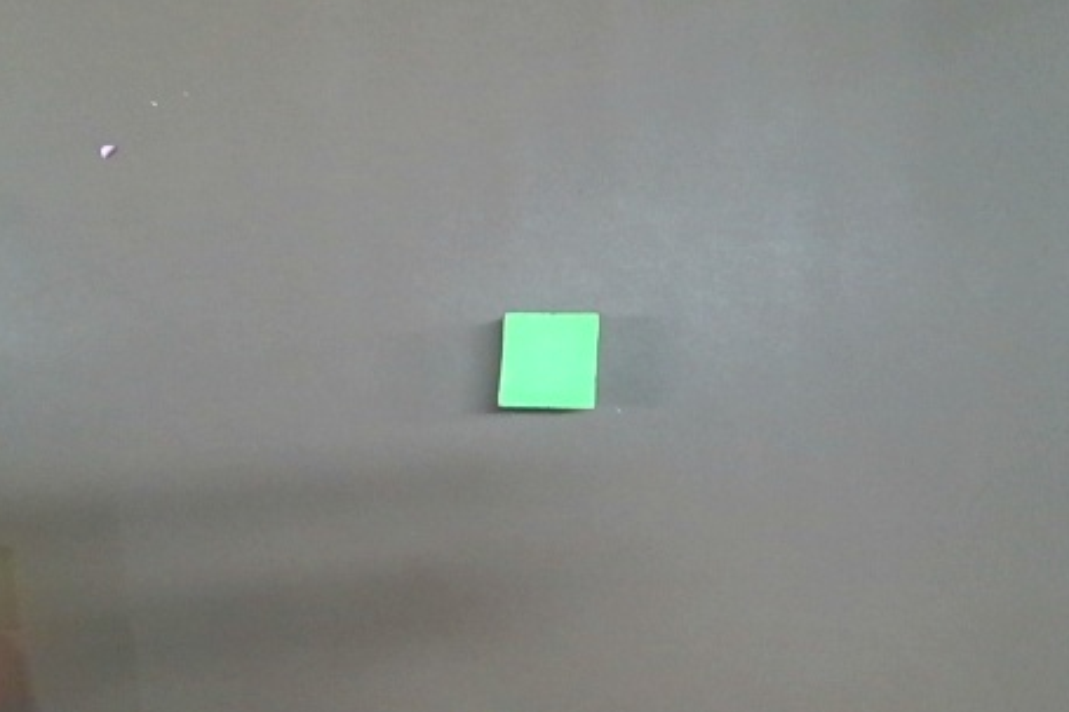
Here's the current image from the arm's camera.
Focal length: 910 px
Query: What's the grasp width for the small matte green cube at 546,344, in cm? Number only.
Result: 5.8
